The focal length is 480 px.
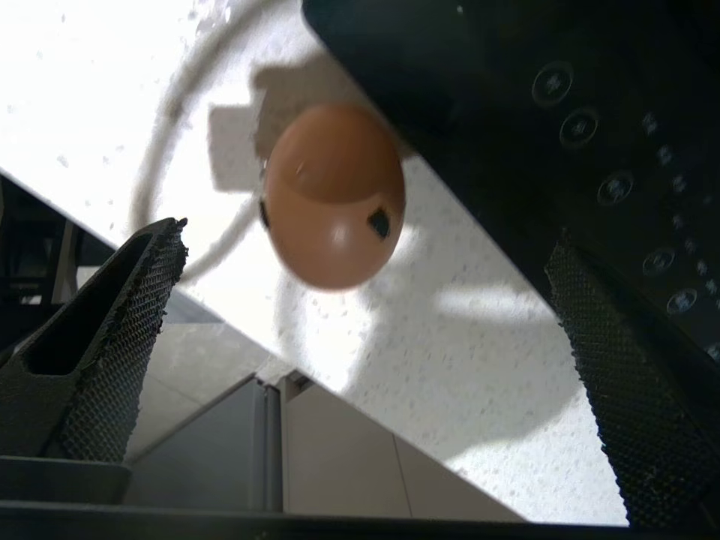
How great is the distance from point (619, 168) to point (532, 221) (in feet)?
0.106

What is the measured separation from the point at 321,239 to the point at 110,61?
0.261ft

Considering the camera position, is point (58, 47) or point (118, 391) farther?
point (58, 47)

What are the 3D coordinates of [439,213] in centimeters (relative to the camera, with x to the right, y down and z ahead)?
(2.9, -2.1, 18.1)

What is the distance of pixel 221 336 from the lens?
128.4cm

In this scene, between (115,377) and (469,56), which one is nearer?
(115,377)

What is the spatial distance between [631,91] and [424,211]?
7.3cm

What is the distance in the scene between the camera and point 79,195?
6.14 inches

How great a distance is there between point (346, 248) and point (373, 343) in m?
0.094

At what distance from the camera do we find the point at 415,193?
17.5cm

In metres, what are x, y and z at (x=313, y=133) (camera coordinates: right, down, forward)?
(-0.013, -0.037, 0.131)

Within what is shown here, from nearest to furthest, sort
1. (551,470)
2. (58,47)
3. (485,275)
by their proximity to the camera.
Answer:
(58,47) → (485,275) → (551,470)

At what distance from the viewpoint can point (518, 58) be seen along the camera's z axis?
0.472ft

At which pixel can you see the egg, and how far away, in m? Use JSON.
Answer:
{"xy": [334, 196], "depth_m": 0.128}

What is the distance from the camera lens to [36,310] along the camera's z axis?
660 mm

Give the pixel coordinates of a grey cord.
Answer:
(149, 172)

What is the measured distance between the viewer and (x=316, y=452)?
3.736 feet

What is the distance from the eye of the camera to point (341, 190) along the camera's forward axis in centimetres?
12.8

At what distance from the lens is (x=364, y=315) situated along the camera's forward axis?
208mm
